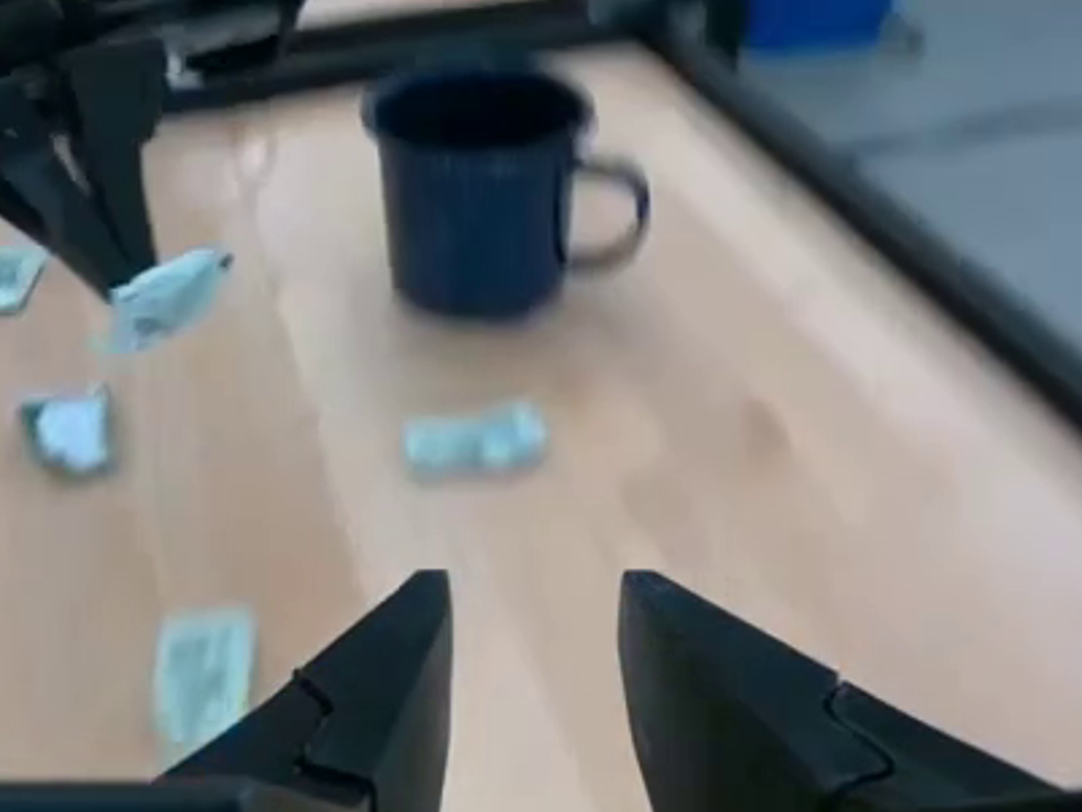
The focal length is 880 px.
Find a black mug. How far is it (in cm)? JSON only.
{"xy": [476, 128], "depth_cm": 42.5}
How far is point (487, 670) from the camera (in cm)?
29.3
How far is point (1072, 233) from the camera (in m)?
1.85
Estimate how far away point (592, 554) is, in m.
0.33
